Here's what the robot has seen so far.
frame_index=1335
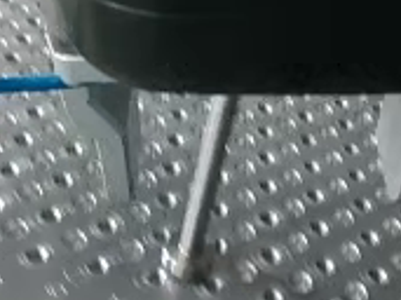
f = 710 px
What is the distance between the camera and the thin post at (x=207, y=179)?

22.3 centimetres

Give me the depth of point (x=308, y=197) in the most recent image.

29.4 centimetres

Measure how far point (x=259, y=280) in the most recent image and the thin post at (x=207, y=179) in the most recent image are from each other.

4.7 centimetres

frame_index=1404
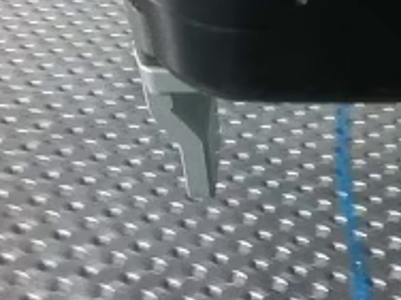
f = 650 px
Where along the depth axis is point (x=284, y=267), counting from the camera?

32.7 centimetres

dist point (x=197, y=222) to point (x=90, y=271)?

6.0 centimetres

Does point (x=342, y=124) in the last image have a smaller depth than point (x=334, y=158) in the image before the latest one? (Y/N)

N

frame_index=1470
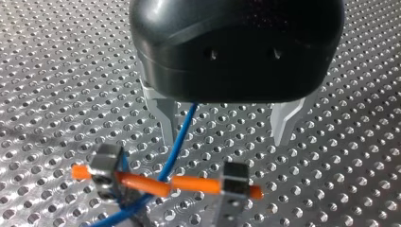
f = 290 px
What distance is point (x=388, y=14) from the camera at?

47.9 centimetres

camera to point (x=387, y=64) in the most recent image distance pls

38.1 centimetres

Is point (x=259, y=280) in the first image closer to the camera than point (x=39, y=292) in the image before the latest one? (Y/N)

Y

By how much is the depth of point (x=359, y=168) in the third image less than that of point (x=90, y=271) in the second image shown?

6.0 centimetres

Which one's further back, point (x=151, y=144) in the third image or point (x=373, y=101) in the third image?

point (x=373, y=101) in the third image

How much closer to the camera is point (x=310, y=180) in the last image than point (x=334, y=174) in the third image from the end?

5.2 centimetres

